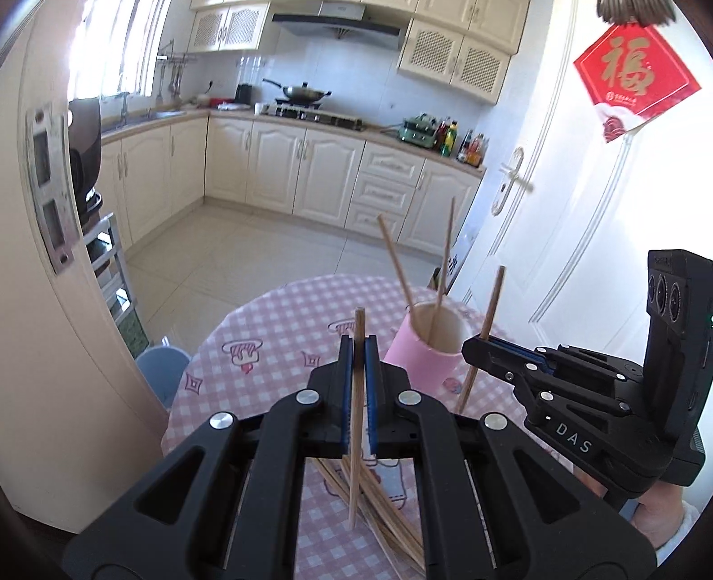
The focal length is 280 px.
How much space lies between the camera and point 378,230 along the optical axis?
6.395 feet

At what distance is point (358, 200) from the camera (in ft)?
6.016

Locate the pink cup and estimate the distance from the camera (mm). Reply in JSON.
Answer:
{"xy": [411, 361], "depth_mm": 282}

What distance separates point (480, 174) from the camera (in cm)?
158.7

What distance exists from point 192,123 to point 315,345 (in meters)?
1.881

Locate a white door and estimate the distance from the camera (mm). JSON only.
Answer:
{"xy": [581, 212], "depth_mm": 455}

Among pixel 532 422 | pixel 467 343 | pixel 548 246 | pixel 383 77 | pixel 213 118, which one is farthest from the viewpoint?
pixel 383 77

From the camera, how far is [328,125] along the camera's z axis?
1580 mm

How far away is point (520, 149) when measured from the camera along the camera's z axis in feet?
2.240

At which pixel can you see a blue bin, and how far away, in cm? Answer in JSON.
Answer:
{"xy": [163, 370], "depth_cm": 72.3}

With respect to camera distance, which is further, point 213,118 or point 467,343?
point 213,118

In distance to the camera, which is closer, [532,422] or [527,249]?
[532,422]

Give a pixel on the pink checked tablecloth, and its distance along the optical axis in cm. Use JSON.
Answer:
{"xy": [249, 321], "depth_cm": 36.5}

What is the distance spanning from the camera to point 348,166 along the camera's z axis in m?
1.687

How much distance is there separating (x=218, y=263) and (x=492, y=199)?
5.395 feet

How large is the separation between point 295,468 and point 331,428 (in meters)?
0.019

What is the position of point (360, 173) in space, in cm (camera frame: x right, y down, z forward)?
(2.9, -75.9, 171.1)

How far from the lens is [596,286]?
41.0 centimetres

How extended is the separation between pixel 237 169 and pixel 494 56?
205.9cm

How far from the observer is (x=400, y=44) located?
1337mm

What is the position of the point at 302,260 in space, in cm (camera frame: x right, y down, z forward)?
(-33.4, -18.4, 169.8)
